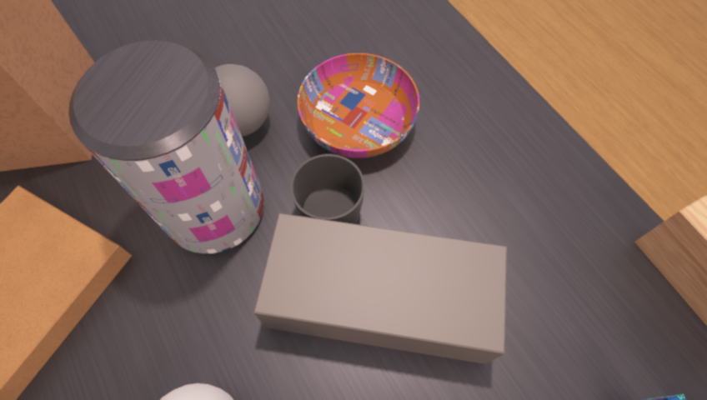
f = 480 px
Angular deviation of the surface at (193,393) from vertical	38 deg
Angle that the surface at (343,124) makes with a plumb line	90 deg
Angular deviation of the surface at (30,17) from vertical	0 deg
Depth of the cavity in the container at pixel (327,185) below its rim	3.5 cm
